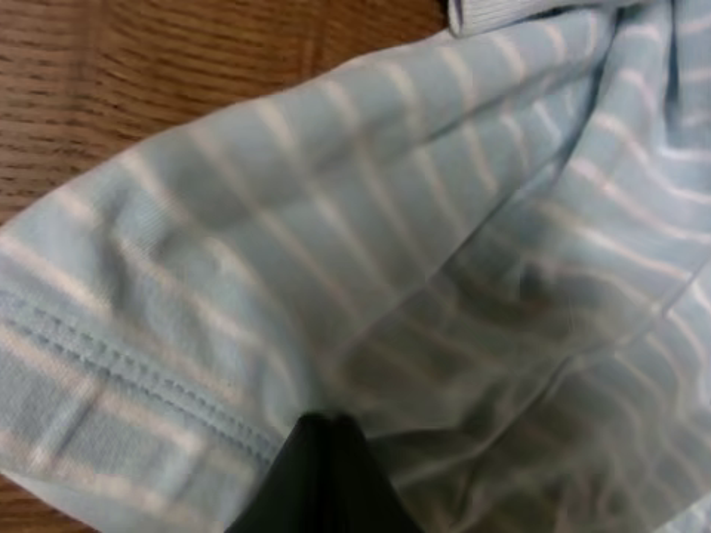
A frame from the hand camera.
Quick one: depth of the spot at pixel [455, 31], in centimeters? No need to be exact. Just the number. 10
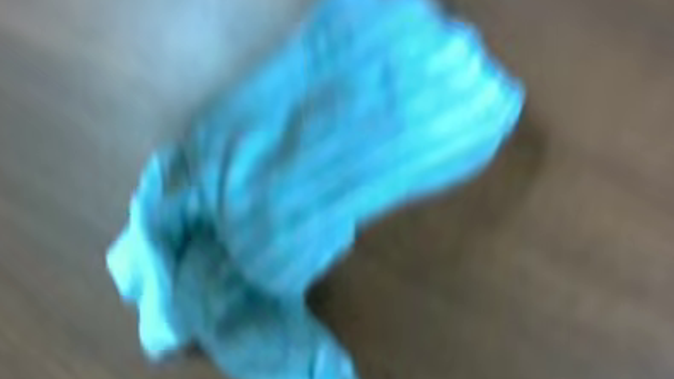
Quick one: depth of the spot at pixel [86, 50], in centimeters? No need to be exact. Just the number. 28
